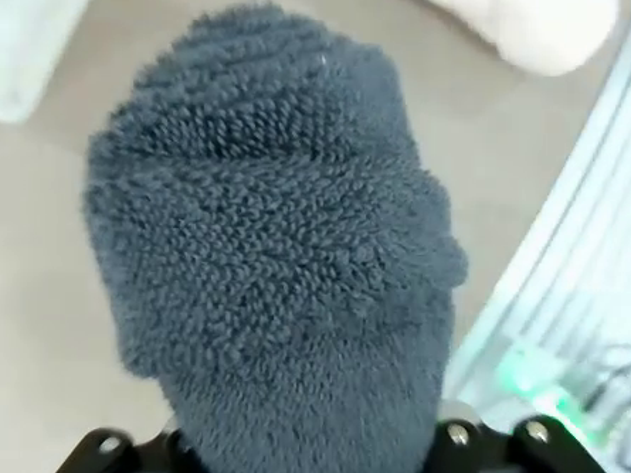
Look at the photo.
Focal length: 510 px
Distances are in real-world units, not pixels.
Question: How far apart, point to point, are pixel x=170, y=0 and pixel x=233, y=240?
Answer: 247 millimetres

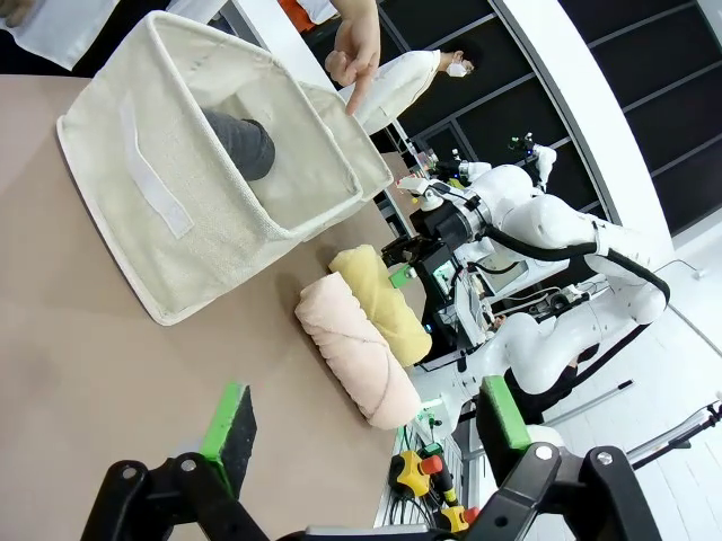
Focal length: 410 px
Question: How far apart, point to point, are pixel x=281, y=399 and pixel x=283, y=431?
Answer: 34 millimetres

